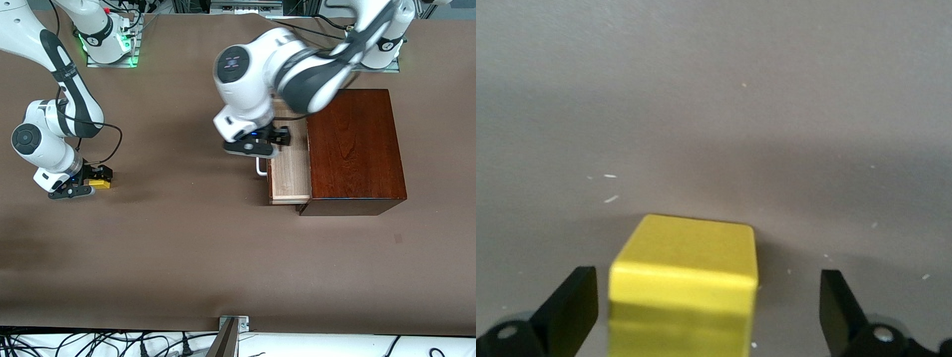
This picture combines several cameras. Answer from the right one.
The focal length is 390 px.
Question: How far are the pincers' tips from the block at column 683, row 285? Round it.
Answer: about 4 cm

